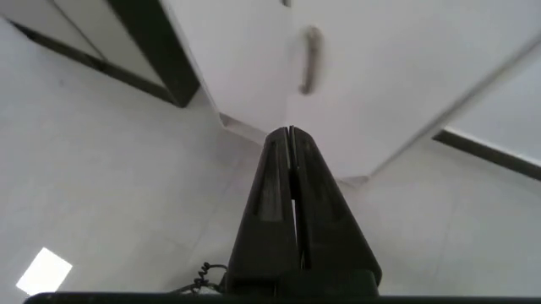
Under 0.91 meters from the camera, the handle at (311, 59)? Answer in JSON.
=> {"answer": true}
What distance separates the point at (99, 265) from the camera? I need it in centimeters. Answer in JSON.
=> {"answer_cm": 105.0}
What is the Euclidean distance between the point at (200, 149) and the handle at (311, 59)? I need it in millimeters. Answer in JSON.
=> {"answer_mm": 770}
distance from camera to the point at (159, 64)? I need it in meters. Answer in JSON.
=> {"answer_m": 0.888}
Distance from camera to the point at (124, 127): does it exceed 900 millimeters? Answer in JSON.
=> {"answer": true}
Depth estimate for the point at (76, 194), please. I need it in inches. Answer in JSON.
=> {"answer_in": 45.1}
